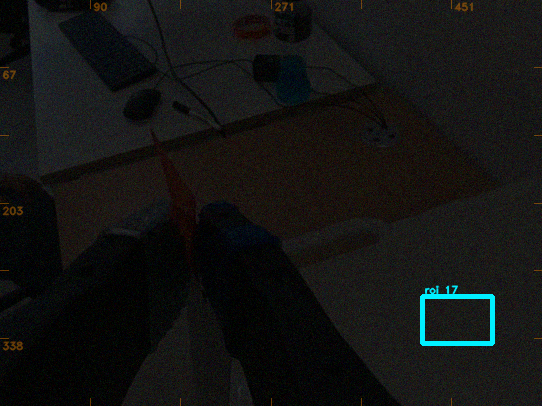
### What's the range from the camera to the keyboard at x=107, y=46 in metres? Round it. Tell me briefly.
1.12 m from the camera.

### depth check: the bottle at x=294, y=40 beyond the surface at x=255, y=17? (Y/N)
N

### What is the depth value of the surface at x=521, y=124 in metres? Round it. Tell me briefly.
I'd say 0.71 m.

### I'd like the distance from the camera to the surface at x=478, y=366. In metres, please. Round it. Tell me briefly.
About 0.36 m from the camera.

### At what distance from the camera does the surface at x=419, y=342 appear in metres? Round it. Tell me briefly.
0.37 m, roughly.

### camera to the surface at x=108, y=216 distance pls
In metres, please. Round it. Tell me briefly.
Looks like 0.78 m.

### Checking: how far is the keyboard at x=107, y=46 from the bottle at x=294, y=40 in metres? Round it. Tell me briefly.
Approximately 0.51 m.

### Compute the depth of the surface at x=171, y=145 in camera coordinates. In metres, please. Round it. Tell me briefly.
It's 0.90 m away.

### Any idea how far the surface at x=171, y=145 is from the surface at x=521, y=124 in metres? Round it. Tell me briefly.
Roughly 0.58 m.

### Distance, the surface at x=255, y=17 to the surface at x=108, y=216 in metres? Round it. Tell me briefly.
About 0.67 m, straight-line.

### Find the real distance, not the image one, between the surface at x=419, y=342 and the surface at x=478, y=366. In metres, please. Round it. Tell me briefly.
Estimated: 0.04 m.

